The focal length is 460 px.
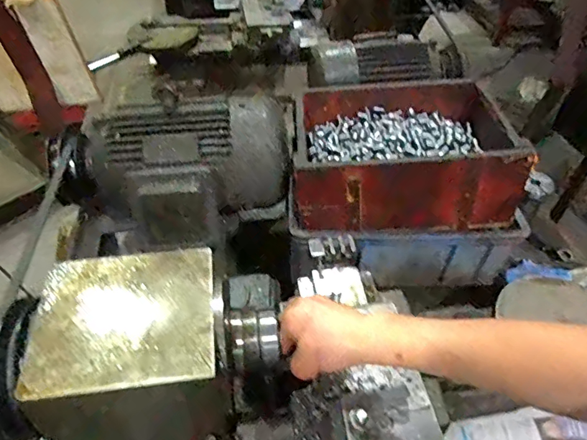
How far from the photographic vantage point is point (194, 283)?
0.491 m

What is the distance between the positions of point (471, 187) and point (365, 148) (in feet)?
0.609

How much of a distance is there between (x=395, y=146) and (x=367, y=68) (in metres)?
0.352

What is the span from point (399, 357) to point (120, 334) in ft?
0.868

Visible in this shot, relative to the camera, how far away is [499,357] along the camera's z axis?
36.9 cm

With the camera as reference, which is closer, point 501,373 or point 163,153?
point 501,373

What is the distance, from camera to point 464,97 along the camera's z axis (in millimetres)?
849

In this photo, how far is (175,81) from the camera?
1353 mm

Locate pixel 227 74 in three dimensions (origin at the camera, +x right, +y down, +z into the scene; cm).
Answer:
(-19.2, -42.2, 134.8)

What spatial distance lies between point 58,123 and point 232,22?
66.0cm

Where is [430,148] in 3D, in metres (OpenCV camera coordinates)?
(0.232, -0.122, 0.786)

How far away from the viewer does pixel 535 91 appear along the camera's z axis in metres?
2.420

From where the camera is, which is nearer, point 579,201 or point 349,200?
point 349,200

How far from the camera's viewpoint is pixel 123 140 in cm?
70.2

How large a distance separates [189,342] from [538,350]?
300 mm

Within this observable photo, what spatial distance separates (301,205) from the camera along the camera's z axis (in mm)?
736

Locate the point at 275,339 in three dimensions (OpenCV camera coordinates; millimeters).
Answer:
(-20, 131, 508)

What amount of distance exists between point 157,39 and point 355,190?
888mm

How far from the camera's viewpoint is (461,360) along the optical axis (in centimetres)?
38.4

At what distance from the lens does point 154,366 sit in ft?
1.395

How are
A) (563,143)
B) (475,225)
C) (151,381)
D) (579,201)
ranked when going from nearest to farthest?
(151,381) < (475,225) < (579,201) < (563,143)

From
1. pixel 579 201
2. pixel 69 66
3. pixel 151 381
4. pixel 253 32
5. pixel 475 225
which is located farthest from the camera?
pixel 579 201
